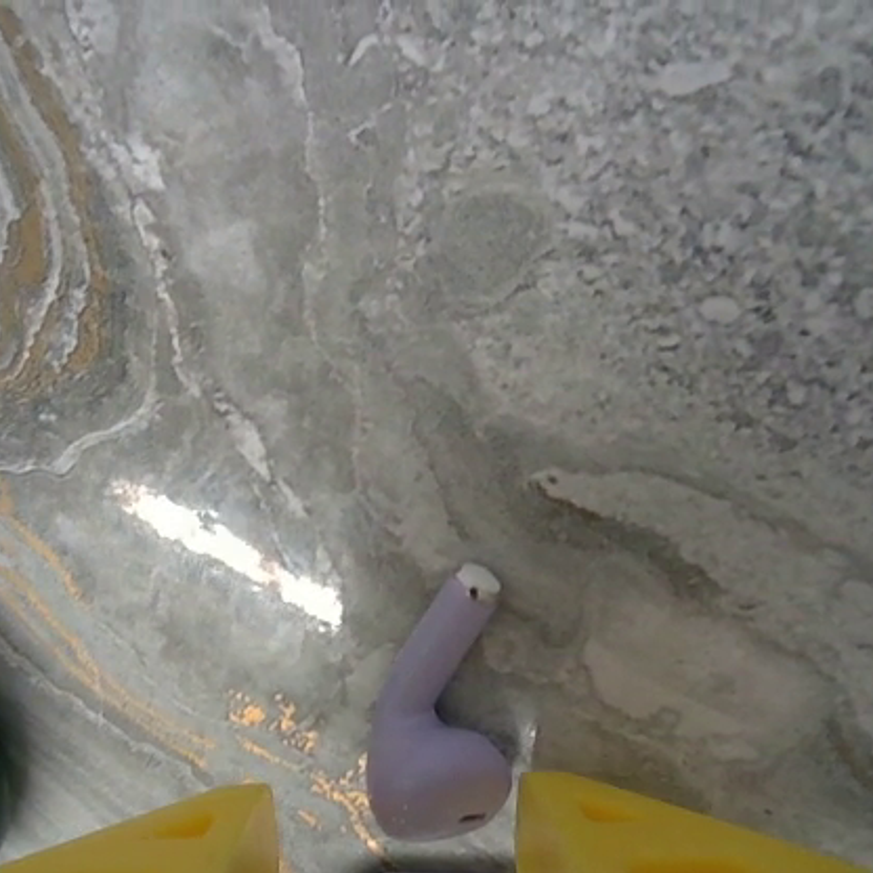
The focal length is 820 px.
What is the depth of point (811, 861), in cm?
6.9
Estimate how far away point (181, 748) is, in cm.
11.5
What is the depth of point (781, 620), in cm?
8.3
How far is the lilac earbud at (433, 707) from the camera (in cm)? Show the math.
True span ~ 2.5 cm
Endpoints: (427, 612), (442, 836)
Span in pixels = sqrt((442 - 427)**2 + (836 - 612)**2) = 225 px
Distance from the camera = focal length * true span / span in pixels = 820 * 2.5 / 225 = 9.1 cm
